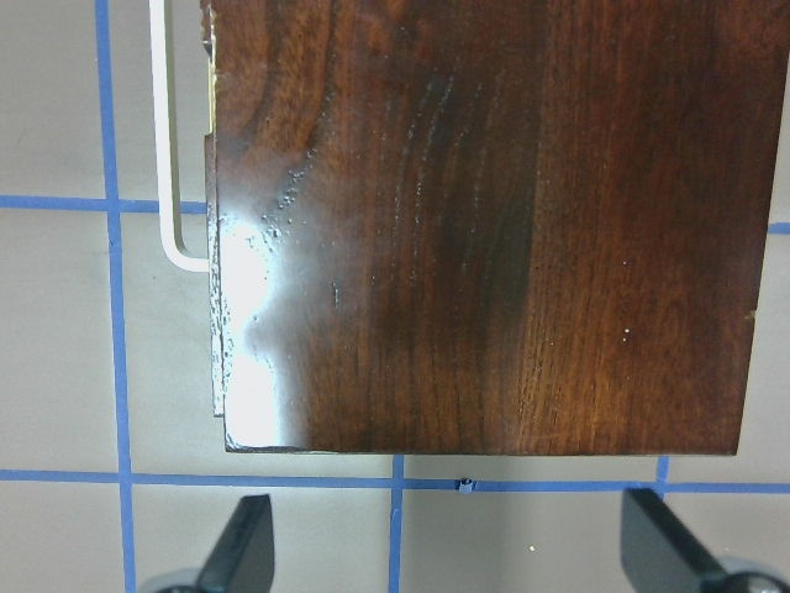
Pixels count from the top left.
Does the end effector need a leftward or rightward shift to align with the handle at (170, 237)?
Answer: left
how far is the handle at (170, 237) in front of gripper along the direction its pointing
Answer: around 15.6 centimetres
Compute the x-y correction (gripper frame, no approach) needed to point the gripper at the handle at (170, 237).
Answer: left: 13.6 centimetres / up: 7.3 centimetres
